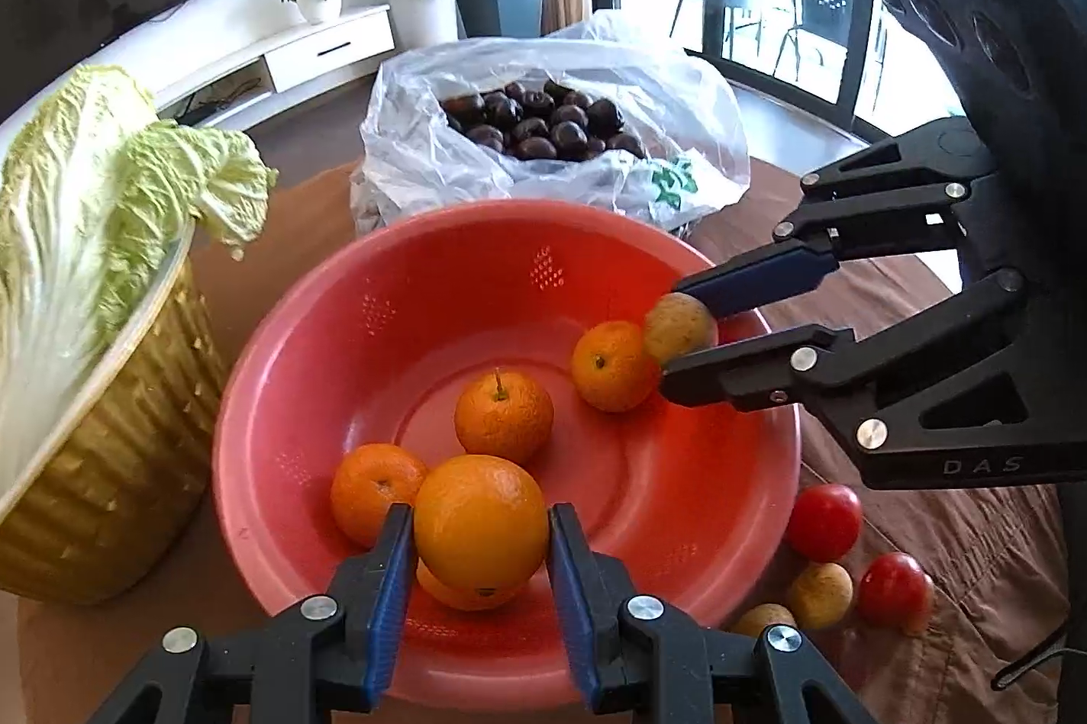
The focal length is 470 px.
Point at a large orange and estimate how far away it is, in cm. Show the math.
Location: (504, 410)
Opposite edges: (456, 404), (551, 425)
Size in the image = √((551 - 456)² + (425 - 404)²) = 97 px
Physical size ≈ 3.6 cm
Depth = focal length · physical size / size in the image = 470 · 3.6 / 97 = 17.4 cm
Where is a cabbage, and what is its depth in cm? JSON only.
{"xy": [102, 187], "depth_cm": 12.4}
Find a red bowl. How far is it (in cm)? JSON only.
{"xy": [369, 352], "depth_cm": 20.1}
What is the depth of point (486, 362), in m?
0.22
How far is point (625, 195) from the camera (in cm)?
19.9
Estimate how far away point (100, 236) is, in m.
0.13
